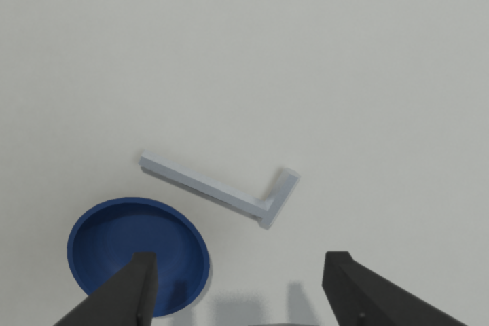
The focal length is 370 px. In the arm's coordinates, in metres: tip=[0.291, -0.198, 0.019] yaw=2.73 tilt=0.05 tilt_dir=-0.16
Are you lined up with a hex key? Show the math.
Hex key: pixel (224, 190)
Going straight down, the gripper lands at: (235, 175)
Error right in the image ≈ -0.006 m
Error up in the image ≈ -0.005 m
Image right, in the arm's axes = (cos(yaw), sin(yaw)) = (cos(2.73), sin(2.73)) = (-0.916, 0.400)
Image up, in the arm's axes = (-sin(yaw), cos(yaw)) = (-0.400, -0.916)
Move = error right * image right + error up * image up = -0.006 * (-0.916, 0.400) + (-0.005) * (-0.400, -0.916) = (0.007, 0.002) m
Goal = tip + move = (0.291, -0.198) + (0.007, 0.002) = (0.298, -0.196) m
Distance to move = sqrt(0.007^2 + 0.002^2) = 0.007 m
Lined up (within 0.02 m)? 0.007 < 0.02, so yes
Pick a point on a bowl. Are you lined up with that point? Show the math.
Bowl: pixel (140, 231)
Going straight down, the gripper lands at: (235, 175)
Error right in the image ≈ -0.053 m
Error up in the image ≈ -0.033 m
Image right, in the arm's axes = (cos(yaw), sin(yaw)) = (cos(2.73), sin(2.73)) = (-0.916, 0.400)
Image up, in the arm's axes = (-sin(yaw), cos(yaw)) = (-0.400, -0.916)
Move = error right * image right + error up * image up = -0.053 * (-0.916, 0.400) + (-0.033) * (-0.400, -0.916) = (0.062, 0.009) m
Goal = tip + move = (0.291, -0.198) + (0.062, 0.009) = (0.353, -0.189) m
Distance to move = sqrt(0.062^2 + 0.009^2) = 0.063 m
Lined up (within 0.02 m)? 0.063 >= 0.02, so no
